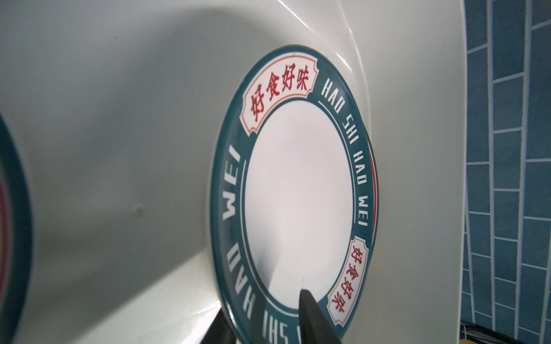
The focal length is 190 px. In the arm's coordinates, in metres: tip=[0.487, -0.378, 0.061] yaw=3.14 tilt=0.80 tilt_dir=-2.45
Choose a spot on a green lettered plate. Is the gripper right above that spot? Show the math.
Green lettered plate: at (298, 193)
Spot straight below the gripper: (260, 295)
Offset right in the image ~ 0.045 m
Offset up in the image ~ 0.048 m
Image right, in the arm's axes = (cos(yaw), sin(yaw)) = (cos(3.14), sin(3.14)) = (-1.000, 0.002)
Image up, in the arm's axes = (-sin(yaw), cos(yaw)) = (-0.002, -1.000)
Move = offset right * image right + offset up * image up = 0.045 * (-1.000, 0.002) + 0.048 * (-0.002, -1.000) = (-0.045, -0.048) m
New position = tip + move = (0.487, -0.378) + (-0.045, -0.048) = (0.442, -0.426) m
Length of the move = sqrt((-0.045)**2 + (-0.048)**2) = 0.066 m
Lined up (within 0.02 m)? 0.066 >= 0.02, so no
